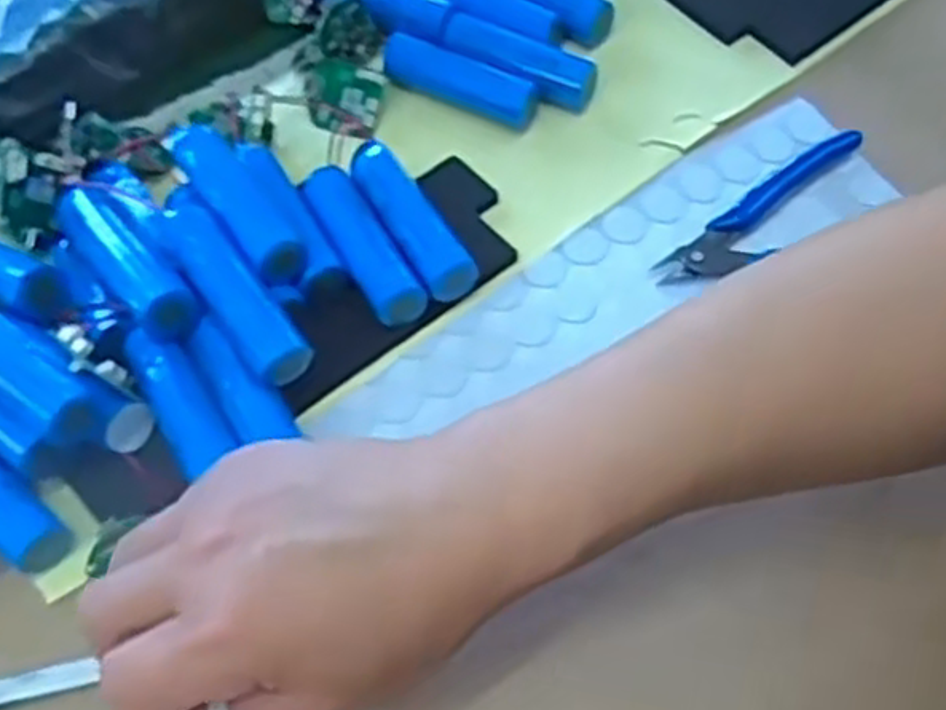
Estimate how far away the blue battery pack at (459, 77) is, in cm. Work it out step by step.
Endpoints: (383, 52), (535, 111)
Physical size ~ 7.6 cm
Size in the image = sqrt((535 - 383)**2 + (111 - 52)**2) = 163 px
Focal length ~ 1000 px
Depth = focal length * physical size / size in the image = 1000 * 7.6 / 163 = 46.6 cm
